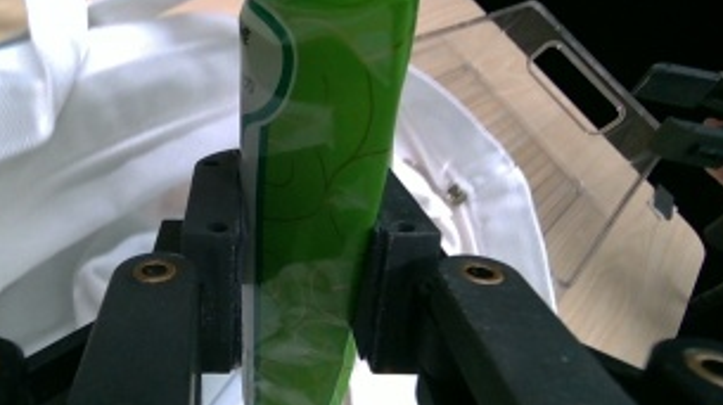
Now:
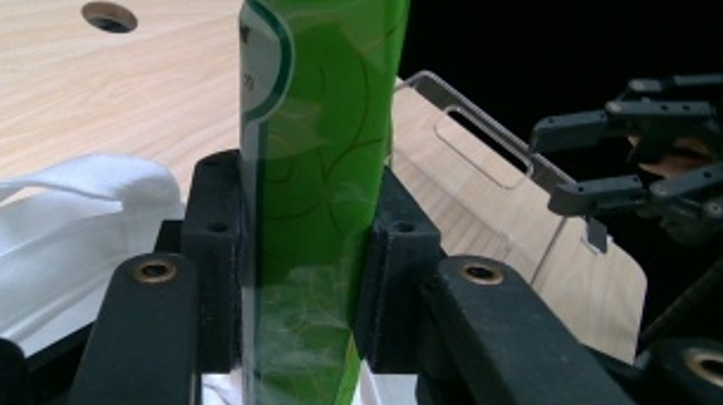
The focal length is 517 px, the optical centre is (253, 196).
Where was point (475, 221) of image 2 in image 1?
[549, 163]
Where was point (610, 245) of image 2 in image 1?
[674, 214]
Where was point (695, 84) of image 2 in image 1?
out of view
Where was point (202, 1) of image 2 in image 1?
out of view
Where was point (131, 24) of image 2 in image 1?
out of view
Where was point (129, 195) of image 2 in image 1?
hidden
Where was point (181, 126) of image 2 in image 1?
hidden
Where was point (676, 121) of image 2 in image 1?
out of view
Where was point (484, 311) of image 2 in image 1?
on the gripper
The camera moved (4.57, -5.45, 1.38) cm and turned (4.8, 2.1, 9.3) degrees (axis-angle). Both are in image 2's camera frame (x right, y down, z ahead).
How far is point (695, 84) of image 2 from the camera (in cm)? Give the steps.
Same point in image 1: out of view, so can't triangulate
Depth ≈ 28.5 cm
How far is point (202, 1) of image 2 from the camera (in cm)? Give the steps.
Same point in image 1: out of view, so can't triangulate
Depth ≈ 53.5 cm
